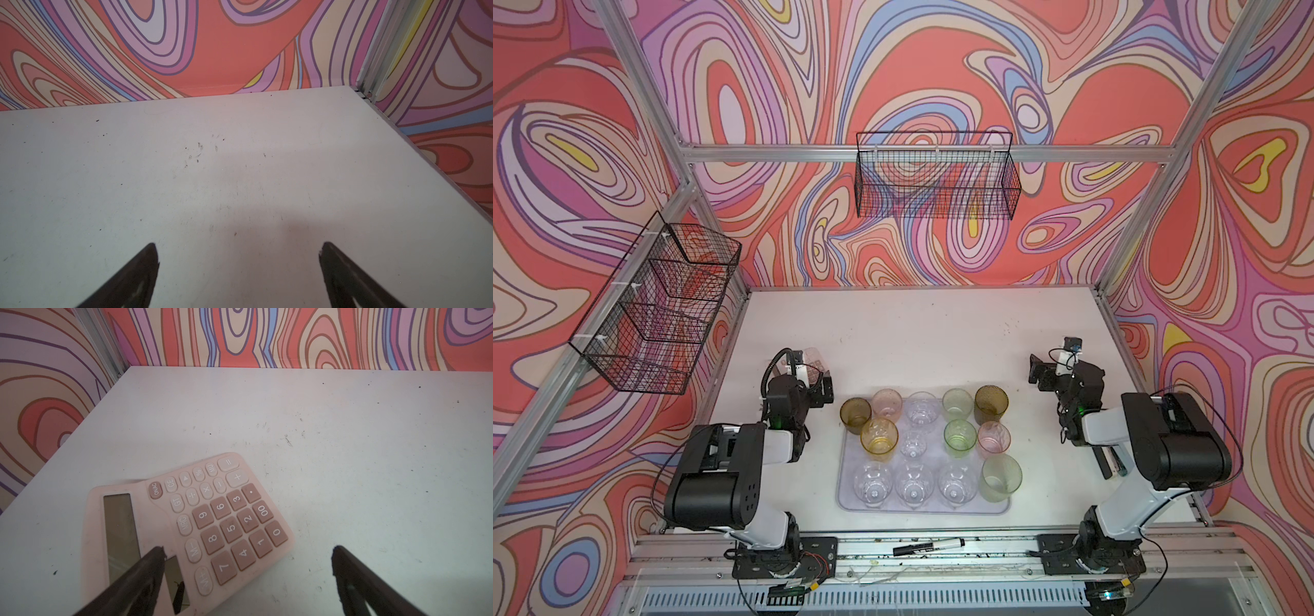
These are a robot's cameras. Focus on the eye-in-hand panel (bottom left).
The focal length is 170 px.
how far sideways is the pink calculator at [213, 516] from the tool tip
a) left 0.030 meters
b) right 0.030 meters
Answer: a)
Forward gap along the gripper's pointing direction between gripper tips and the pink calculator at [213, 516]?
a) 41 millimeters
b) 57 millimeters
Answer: b)
